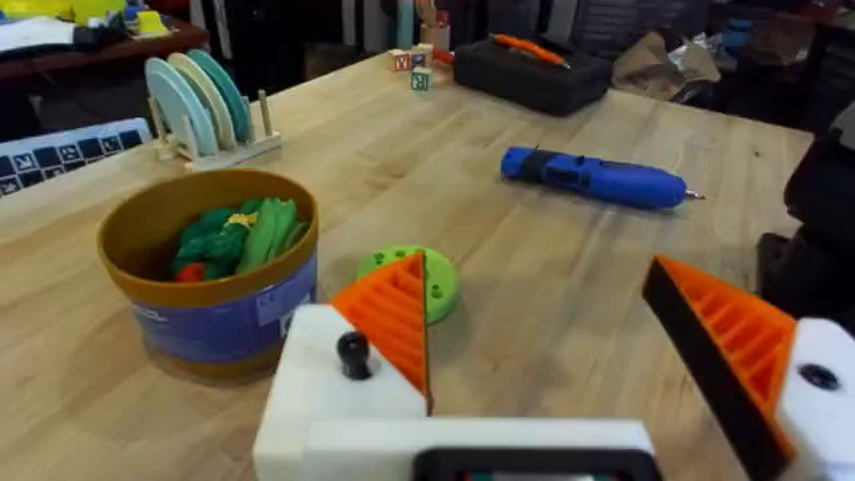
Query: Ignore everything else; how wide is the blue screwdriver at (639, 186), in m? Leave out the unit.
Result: 0.042
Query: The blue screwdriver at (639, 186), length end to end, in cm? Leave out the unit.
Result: 25.0
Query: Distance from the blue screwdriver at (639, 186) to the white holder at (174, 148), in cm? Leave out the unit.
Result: 55.1
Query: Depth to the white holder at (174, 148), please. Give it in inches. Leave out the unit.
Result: 23.5
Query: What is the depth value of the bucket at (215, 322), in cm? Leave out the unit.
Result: 29.3
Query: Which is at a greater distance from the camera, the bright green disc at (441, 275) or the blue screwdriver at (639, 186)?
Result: blue screwdriver
